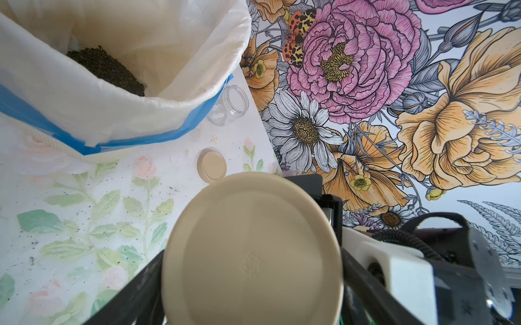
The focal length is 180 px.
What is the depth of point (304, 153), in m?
0.730
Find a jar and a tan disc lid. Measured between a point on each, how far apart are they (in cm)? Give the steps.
Jar: at (232, 105), depth ≈ 47.4 cm
Tan disc lid: at (210, 163), depth ≈ 49.2 cm
Offset in the image plane ≈ 15.3 cm
Depth offset = 49.2 - 47.4 = 1.8 cm
Total distance = √(offset in the image plane² + depth offset²) = √(15.3² + 1.8²) = 15.4 cm
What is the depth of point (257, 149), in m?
0.657
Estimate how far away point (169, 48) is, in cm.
31.3
